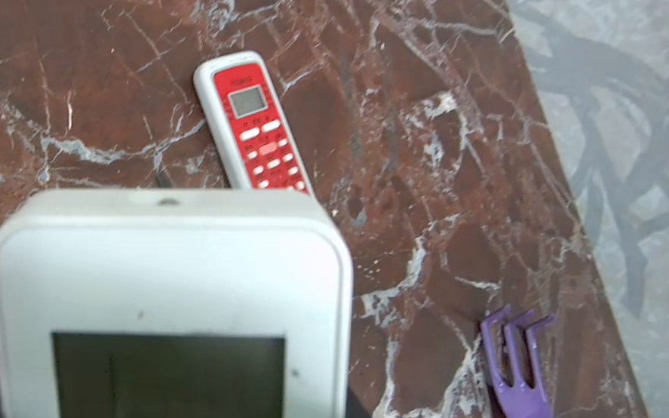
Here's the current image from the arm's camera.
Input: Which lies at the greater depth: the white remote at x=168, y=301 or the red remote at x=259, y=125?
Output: The red remote is more distant.
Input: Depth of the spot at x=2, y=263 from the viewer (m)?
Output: I'd say 0.066 m.
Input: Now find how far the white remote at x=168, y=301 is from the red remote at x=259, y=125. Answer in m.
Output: 0.254 m or so.
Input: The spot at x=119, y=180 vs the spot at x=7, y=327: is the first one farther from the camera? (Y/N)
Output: Y.
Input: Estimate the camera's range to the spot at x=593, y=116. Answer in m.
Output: Somewhere near 0.669 m.
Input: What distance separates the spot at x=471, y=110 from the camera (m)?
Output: Depth: 0.535 m.
